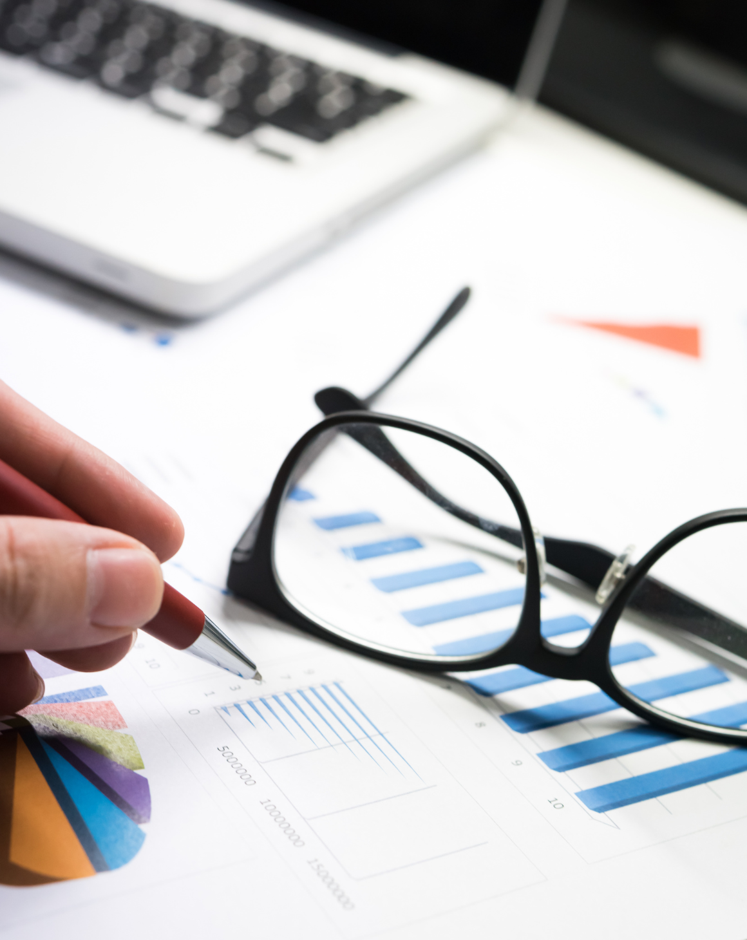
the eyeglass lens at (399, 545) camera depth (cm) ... 26.0
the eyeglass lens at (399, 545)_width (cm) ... 4.9
